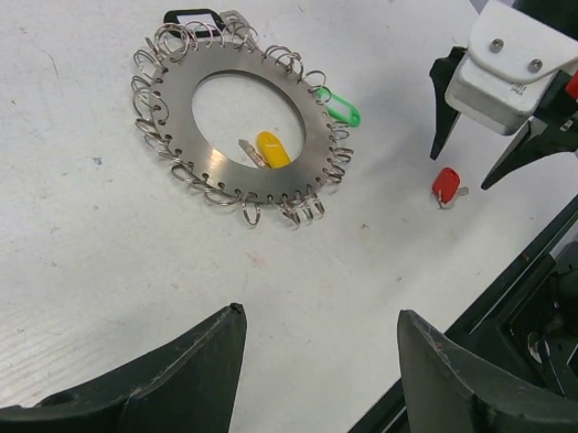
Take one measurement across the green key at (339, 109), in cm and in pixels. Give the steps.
True span ≈ 4.5 cm
Opposite edges: (317, 93), (359, 123)
Apparent span = √((359 − 317)² + (123 − 93)²) = 52 px
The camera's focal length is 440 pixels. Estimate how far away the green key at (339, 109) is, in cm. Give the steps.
Depth = focal length × true span ÷ apparent span = 440 × 4.5 ÷ 52 = 38.1 cm
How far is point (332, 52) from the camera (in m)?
0.40
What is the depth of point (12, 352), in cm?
20.0
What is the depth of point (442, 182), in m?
0.41
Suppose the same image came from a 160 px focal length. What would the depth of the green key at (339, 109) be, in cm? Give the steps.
Depth = focal length × true span ÷ apparent span = 160 × 4.5 ÷ 52 = 13.8 cm
